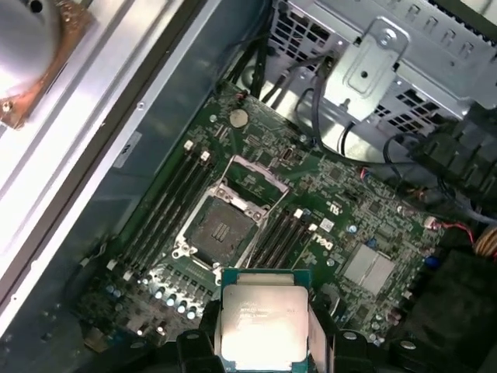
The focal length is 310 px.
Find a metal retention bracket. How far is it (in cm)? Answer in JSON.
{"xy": [363, 75], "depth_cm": 26.3}
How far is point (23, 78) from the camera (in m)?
0.326
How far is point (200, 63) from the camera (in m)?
0.253
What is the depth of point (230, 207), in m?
0.335
